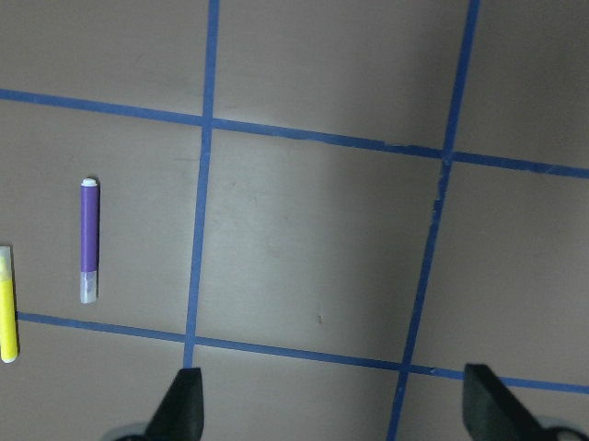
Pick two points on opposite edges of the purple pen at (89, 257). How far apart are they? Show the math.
Actual size ≈ 13.4 cm
Edge pixels: (89, 178), (89, 302)
Apparent size = 302 - 178 = 124 px
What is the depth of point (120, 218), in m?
0.431
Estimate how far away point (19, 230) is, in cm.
43.5
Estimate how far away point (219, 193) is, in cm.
42.3
